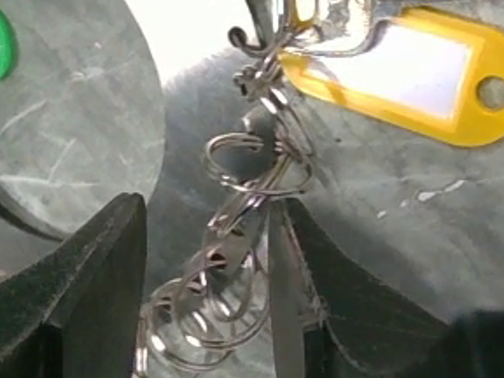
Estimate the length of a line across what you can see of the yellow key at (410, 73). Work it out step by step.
Real span ≈ 2.2 cm
Endpoints: (393, 125), (432, 10)
Span in pixels = √((432 - 393)² + (125 - 10)²) = 121 px
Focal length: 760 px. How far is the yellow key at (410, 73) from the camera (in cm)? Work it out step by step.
Depth = focal length × real span / span in pixels = 760 × 2.2 / 121 = 13.8 cm
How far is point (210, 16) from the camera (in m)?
0.158
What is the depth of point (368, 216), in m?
0.156
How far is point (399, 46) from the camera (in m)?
0.138
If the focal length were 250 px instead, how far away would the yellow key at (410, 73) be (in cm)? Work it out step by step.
Depth = focal length × real span / span in pixels = 250 × 2.2 / 121 = 4.5 cm
